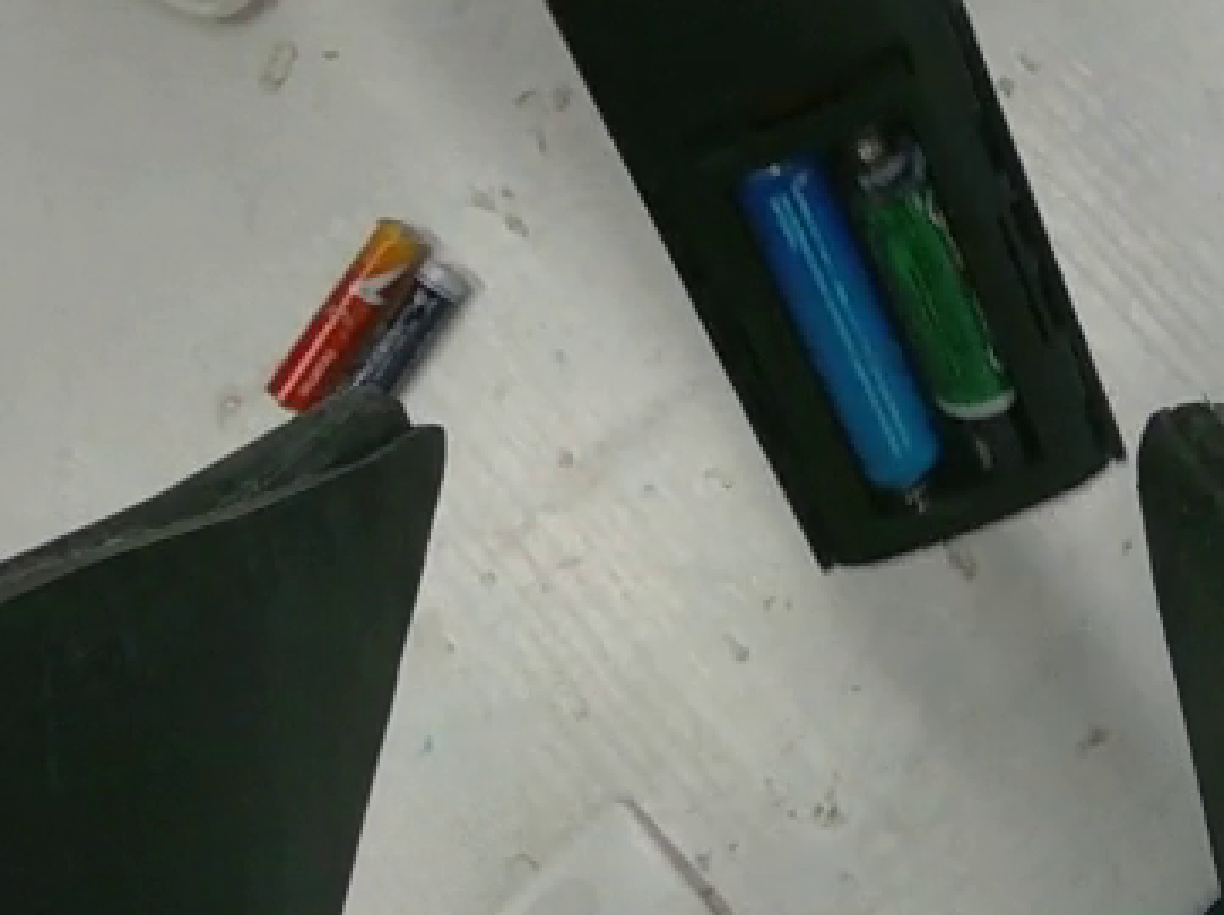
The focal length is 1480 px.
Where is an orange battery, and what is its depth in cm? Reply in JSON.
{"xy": [374, 282], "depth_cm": 29.5}
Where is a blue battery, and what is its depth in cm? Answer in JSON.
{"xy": [784, 191], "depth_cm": 15.2}
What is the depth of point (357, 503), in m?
0.13
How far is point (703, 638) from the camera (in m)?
0.29
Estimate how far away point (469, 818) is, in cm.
28.5
